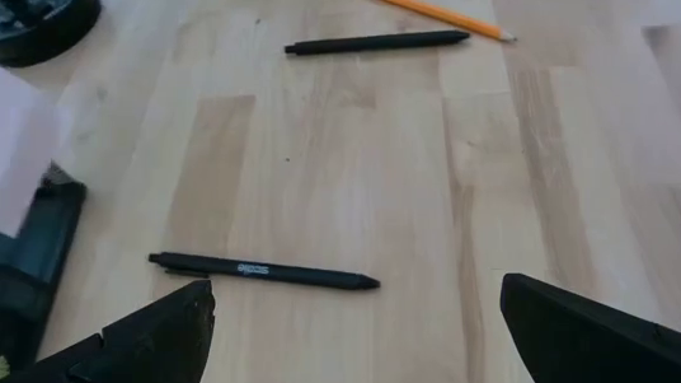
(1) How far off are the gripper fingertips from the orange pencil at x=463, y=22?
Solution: 29.0 cm
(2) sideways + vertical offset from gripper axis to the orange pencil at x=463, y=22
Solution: Right by 10.2 cm, up by 9.0 cm
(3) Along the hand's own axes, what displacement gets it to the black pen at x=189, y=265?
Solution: Left by 9.0 cm, down by 5.9 cm, forward by 13.3 cm
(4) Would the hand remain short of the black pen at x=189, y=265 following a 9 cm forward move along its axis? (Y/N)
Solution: Y
